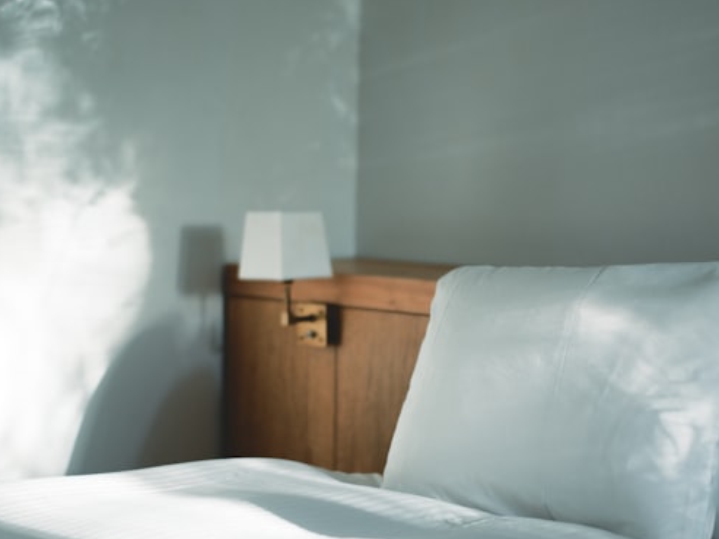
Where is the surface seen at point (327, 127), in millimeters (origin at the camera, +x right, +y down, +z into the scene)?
(-87, -390, 3405)

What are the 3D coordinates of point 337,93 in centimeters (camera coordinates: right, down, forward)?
(-6, -48, 342)

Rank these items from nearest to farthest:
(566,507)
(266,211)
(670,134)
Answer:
(566,507), (670,134), (266,211)

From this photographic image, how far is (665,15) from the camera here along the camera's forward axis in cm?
258

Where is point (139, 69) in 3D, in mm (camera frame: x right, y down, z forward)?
(-540, -493, 3085)

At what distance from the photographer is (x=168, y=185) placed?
3.15 meters

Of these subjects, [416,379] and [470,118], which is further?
[470,118]

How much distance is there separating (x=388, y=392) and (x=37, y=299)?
2.89 feet

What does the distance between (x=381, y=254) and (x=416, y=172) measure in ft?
0.85

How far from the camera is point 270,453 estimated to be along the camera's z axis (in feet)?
10.2

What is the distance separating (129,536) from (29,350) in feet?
4.54

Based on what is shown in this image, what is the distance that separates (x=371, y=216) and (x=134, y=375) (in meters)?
0.78

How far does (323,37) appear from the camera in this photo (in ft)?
11.1

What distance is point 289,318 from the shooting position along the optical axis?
9.68 feet

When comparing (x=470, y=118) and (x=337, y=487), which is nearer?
(x=337, y=487)

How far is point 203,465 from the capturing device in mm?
2189

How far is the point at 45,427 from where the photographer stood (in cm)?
298

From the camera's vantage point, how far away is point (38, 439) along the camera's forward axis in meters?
2.97

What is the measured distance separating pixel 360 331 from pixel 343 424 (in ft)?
0.77

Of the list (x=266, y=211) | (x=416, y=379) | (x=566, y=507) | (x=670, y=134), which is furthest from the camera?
(x=266, y=211)

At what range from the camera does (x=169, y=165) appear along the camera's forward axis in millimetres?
3145

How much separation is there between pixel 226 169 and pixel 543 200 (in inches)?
33.8
